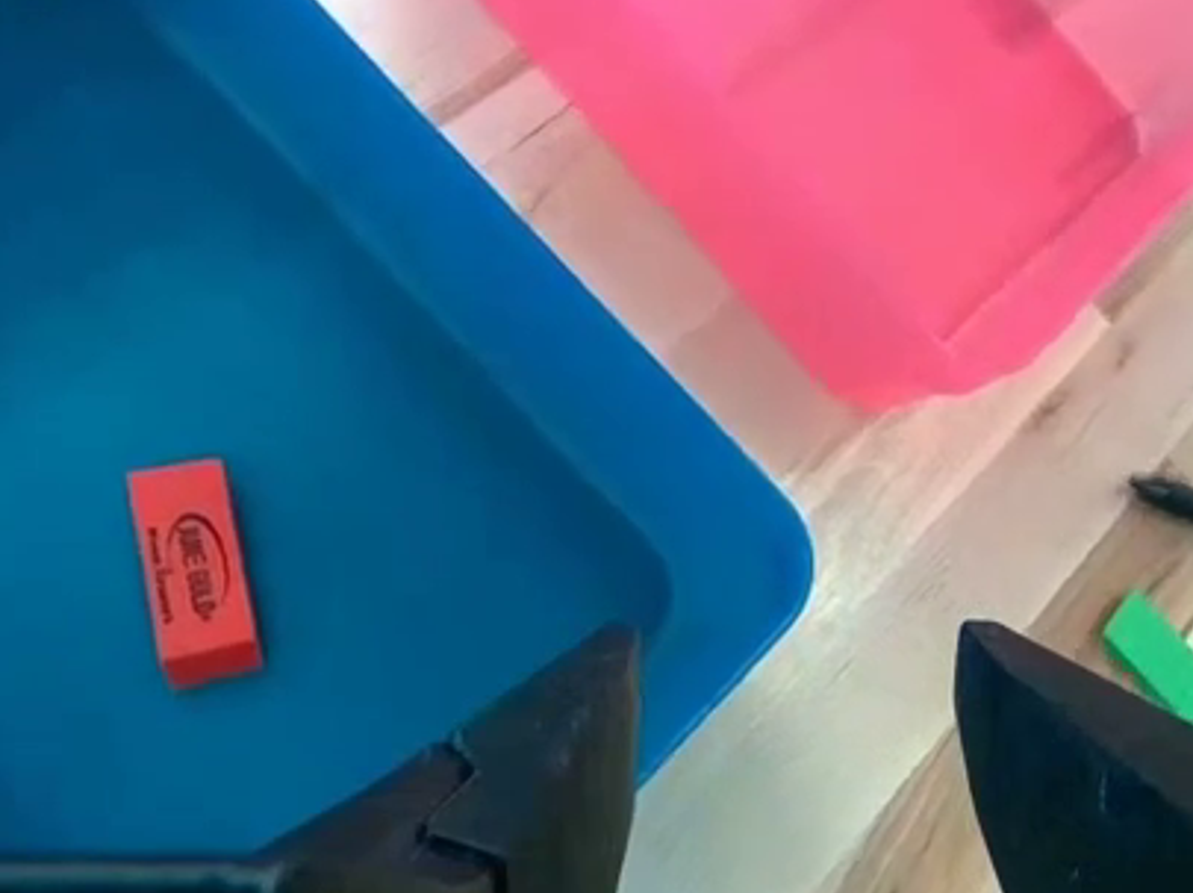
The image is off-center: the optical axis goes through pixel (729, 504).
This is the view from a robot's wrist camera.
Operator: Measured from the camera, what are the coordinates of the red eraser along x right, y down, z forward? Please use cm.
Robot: [-12.3, 1.5, 21.8]
